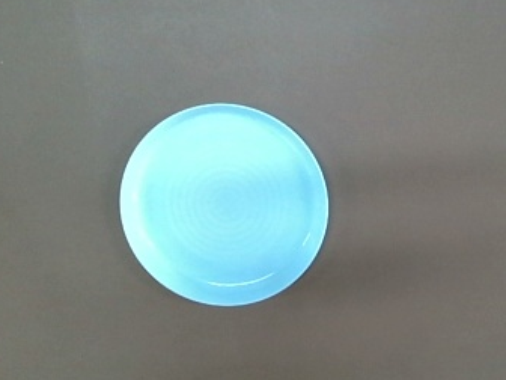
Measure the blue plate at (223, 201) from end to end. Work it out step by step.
Physical span ≈ 18.4 cm
Endpoints: (121, 205), (327, 205)
Span in the image = 327 - 121 = 206 px
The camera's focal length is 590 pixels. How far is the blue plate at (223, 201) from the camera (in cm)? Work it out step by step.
Distance from the camera = focal length · physical span / span in the image = 590 · 18.4 / 206 = 52.7 cm
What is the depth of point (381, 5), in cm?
49.7
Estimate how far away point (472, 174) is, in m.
0.54
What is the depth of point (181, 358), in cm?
56.9
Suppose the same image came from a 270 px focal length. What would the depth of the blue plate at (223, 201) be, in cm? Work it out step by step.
Distance from the camera = focal length · physical span / span in the image = 270 · 18.4 / 206 = 24.1 cm
